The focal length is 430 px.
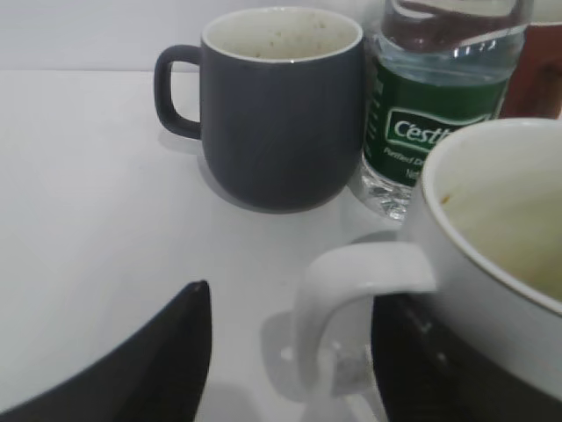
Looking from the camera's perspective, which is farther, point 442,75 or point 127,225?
point 127,225

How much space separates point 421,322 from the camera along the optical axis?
93 mm

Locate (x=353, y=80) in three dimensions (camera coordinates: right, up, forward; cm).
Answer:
(3.3, 5.3, 19.9)

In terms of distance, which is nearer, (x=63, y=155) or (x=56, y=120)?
(x=63, y=155)

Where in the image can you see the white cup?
[492,263]

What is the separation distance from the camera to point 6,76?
36.5cm

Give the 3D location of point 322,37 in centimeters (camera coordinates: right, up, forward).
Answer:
(2.2, 8.6, 23.4)

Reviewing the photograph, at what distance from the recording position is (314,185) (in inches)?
8.60

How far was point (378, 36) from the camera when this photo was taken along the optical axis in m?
0.189

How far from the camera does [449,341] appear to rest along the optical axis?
0.282ft

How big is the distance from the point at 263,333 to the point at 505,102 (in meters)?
0.179

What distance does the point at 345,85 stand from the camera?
0.196m

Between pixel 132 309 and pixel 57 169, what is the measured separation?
4.88 inches

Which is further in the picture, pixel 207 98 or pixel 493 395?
pixel 207 98

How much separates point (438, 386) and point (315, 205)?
0.162m

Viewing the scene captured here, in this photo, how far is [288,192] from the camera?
0.711ft

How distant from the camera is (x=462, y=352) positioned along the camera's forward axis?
8.2 centimetres

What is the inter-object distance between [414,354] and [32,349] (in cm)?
15.0
